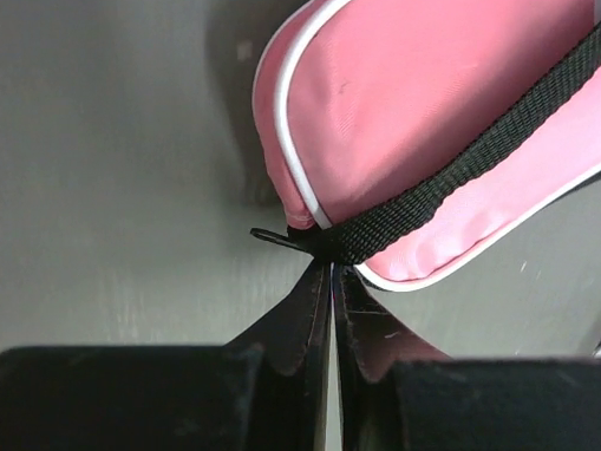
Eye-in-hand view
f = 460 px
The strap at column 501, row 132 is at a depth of 14.9 cm.
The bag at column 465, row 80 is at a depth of 13.8 cm.
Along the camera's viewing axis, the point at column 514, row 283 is 22.0 cm out.
